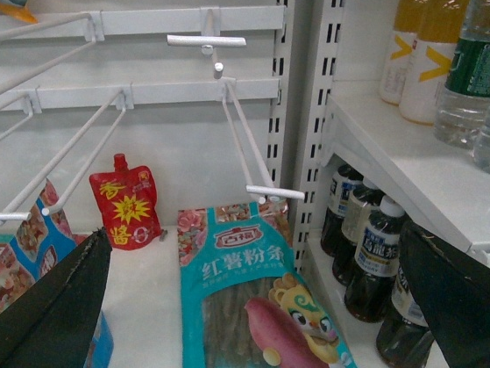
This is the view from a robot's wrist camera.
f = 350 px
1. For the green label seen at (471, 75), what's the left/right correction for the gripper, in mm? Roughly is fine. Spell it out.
Right: two hundred forty-seven millimetres
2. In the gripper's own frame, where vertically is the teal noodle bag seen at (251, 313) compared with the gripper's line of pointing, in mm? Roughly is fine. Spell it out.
Down: three hundred two millimetres
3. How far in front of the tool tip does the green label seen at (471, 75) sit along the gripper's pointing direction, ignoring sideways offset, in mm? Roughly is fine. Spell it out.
Two hundred seventy-five millimetres
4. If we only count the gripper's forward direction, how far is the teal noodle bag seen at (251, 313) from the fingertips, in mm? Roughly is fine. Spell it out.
Two hundred three millimetres
